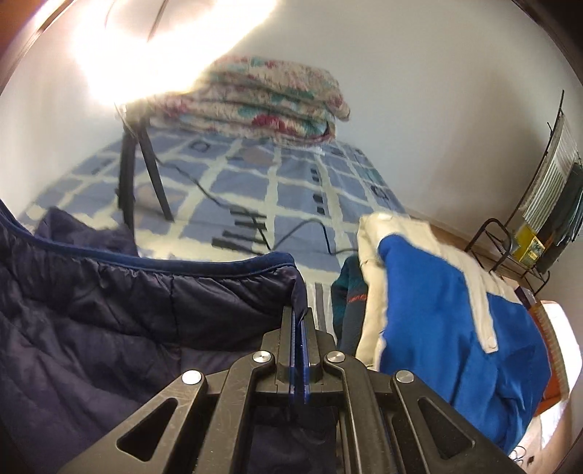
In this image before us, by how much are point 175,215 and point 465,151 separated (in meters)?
1.694

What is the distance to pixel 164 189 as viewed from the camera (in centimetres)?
38.4

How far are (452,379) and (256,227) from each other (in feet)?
1.136

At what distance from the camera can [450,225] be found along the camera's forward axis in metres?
1.487

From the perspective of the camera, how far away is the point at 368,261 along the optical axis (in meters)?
0.201

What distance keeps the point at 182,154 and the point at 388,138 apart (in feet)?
3.767

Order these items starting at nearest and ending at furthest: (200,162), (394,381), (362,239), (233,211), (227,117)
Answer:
(394,381), (362,239), (233,211), (200,162), (227,117)

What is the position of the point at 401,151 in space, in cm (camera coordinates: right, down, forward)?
(69.4, -61.8, 116.8)

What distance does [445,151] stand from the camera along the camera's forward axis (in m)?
1.105

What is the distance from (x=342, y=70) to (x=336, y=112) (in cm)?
56.1

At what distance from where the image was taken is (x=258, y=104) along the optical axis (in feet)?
2.119

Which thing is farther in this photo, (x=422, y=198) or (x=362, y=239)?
(x=422, y=198)

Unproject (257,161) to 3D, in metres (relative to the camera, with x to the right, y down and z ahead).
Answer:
(-0.092, -0.253, 0.591)

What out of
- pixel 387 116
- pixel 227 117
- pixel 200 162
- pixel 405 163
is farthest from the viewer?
pixel 405 163

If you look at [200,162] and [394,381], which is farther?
[200,162]

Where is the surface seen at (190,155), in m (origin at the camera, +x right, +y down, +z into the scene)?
(-0.269, -0.258, 0.521)

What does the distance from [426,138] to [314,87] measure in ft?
3.103

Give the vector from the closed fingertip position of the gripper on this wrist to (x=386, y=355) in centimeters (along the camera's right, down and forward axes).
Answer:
(5.4, 2.3, -1.9)

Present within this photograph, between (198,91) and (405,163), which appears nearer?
(198,91)

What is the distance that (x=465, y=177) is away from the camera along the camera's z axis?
3.903ft

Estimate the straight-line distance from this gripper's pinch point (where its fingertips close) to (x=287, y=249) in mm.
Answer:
229

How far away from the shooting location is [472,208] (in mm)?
1343

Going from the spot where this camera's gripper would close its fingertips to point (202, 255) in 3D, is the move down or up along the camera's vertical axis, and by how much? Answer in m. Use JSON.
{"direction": "up", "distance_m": 0.031}

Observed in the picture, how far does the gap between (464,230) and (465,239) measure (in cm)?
8.9

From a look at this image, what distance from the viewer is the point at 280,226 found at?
0.396 metres

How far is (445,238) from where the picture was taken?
139.0cm

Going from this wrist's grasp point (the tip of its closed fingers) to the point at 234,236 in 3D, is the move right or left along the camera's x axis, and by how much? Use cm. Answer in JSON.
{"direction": "left", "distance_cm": 8.9}
